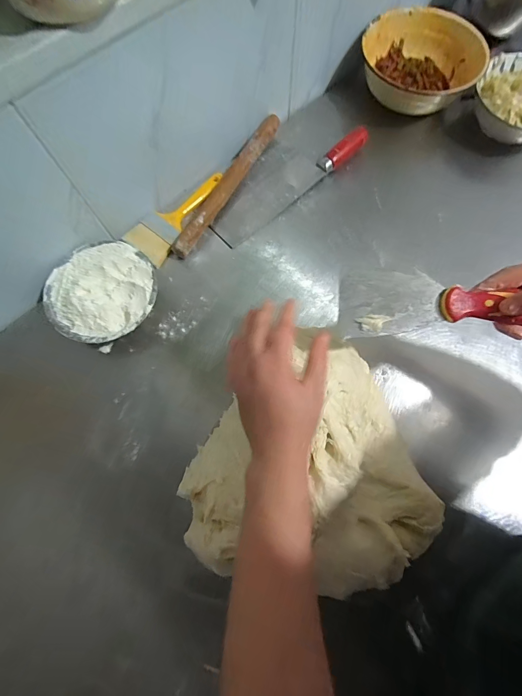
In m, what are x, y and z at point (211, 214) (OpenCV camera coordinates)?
(-0.078, -0.211, 0.498)

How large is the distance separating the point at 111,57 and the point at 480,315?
1.522 ft

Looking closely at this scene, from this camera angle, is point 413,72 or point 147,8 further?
point 413,72

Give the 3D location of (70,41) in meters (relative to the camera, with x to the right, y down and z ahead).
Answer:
(-0.181, -0.292, 0.300)

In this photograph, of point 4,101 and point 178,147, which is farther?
point 178,147

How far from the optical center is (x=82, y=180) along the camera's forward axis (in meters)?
0.40

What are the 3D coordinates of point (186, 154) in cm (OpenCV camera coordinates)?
(-11.9, -30.8, 50.1)

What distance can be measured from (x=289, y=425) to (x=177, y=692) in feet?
1.18

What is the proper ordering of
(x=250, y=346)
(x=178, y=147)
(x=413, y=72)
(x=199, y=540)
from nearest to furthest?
1. (x=250, y=346)
2. (x=199, y=540)
3. (x=178, y=147)
4. (x=413, y=72)

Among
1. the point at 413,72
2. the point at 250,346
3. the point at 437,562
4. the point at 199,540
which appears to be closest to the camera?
the point at 250,346

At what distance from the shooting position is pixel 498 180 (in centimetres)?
59.9

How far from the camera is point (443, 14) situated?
557 millimetres

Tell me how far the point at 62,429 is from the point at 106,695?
0.31 metres

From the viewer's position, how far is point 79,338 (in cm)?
42.4

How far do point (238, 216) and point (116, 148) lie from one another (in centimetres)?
19.0

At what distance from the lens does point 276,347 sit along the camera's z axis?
263 mm

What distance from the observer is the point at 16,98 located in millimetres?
302

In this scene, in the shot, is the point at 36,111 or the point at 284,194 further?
the point at 284,194

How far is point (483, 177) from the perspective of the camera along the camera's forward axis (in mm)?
599

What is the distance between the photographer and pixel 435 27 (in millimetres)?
571

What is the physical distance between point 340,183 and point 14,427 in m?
0.64

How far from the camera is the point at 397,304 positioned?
304 mm

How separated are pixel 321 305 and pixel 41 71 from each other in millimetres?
397
